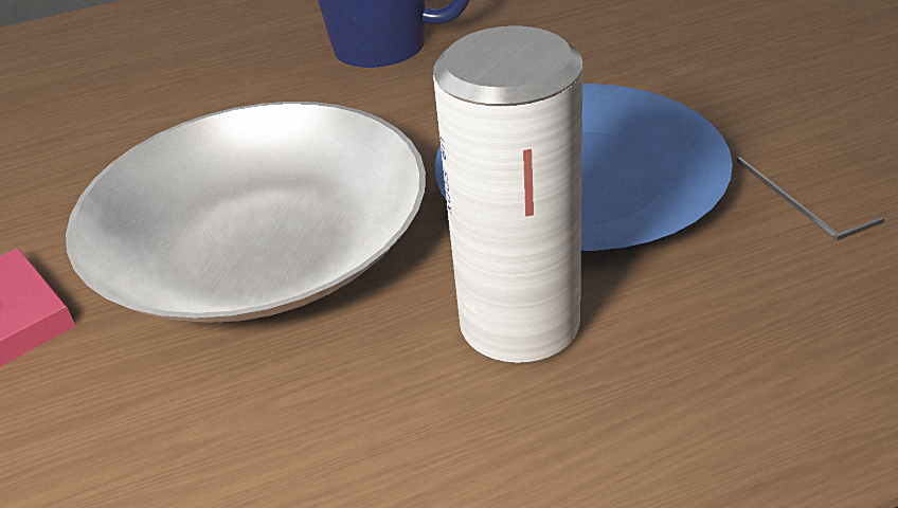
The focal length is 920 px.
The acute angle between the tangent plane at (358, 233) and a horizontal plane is 23 degrees.
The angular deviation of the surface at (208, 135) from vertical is 41 degrees.
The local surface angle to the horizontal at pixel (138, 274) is 32 degrees.
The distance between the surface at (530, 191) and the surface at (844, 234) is 0.19 m.
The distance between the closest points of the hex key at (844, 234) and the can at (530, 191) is 0.13 m.
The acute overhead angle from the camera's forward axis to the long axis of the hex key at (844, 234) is 19 degrees.
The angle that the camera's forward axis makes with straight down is 50 degrees.
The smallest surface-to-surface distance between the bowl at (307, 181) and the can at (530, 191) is 0.03 m.
